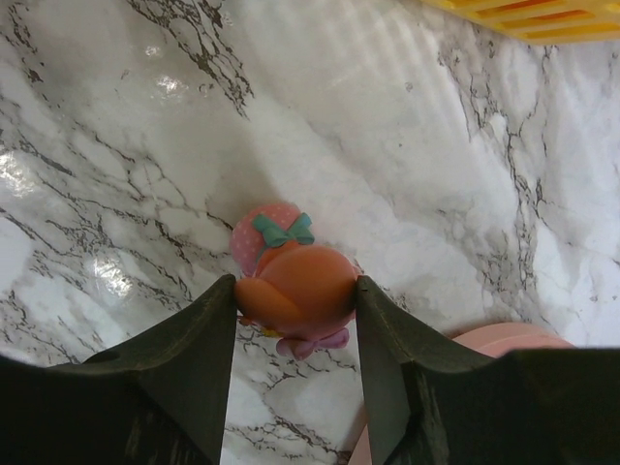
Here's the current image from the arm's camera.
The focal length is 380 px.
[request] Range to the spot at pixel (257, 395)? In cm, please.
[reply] 20.4 cm.
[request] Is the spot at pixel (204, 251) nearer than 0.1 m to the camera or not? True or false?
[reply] False.
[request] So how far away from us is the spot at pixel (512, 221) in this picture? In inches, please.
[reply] 8.9 in.
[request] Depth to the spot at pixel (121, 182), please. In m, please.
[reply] 0.158 m.
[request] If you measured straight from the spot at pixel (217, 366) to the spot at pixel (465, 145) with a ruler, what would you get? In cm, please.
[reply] 16.8 cm.
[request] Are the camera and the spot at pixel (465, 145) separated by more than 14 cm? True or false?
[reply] True.
